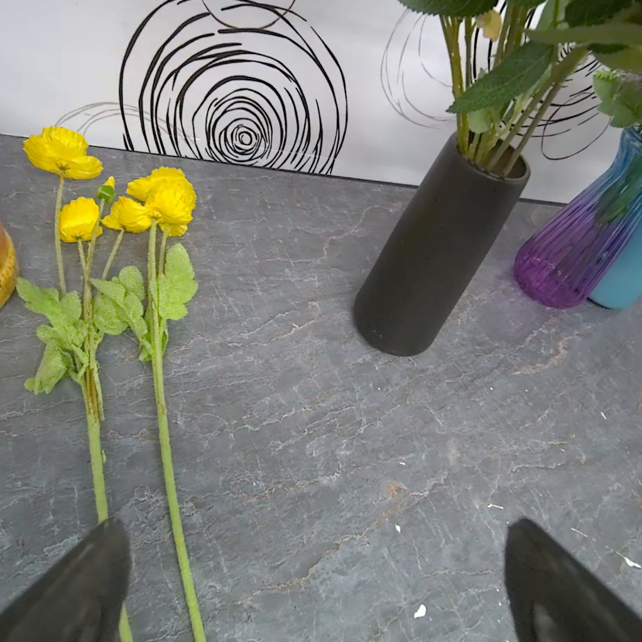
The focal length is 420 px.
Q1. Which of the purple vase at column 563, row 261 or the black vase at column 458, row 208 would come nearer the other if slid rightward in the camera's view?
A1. the black vase

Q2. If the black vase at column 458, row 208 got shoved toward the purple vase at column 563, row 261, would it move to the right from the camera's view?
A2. yes

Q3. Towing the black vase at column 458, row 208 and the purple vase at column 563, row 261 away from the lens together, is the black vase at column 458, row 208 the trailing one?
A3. yes

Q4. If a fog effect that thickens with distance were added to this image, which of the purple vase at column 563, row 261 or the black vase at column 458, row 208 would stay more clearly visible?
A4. the black vase

